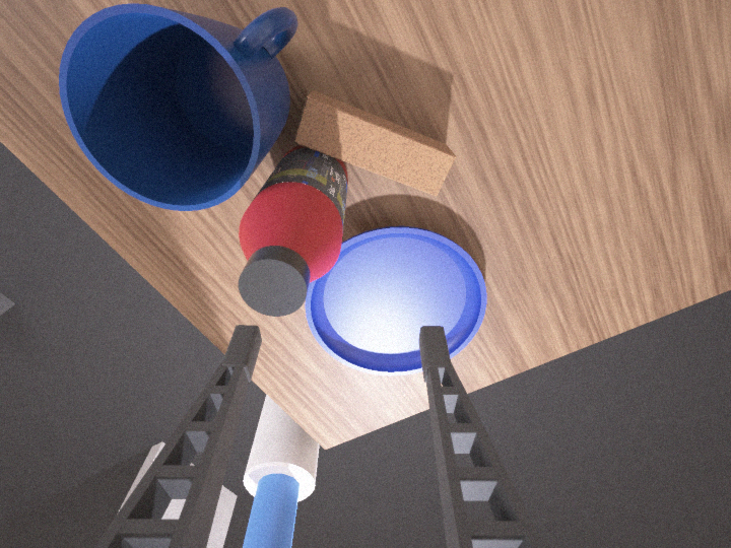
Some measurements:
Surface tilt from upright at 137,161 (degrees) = 1°
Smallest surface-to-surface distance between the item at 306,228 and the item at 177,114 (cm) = 0.9 centimeters
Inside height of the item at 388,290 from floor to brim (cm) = 1.4 centimeters
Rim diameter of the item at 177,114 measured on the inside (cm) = 8.3 centimeters
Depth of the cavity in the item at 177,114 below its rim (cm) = 10.9 centimeters
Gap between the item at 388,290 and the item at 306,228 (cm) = 2.5 centimeters
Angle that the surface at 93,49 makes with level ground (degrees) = 89°
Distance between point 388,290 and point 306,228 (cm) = 17.9 centimeters
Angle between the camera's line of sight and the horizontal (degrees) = 59°
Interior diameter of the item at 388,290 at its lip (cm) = 15.4 centimeters
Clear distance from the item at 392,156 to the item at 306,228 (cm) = 0.4 centimeters
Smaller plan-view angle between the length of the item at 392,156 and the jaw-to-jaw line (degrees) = 21°
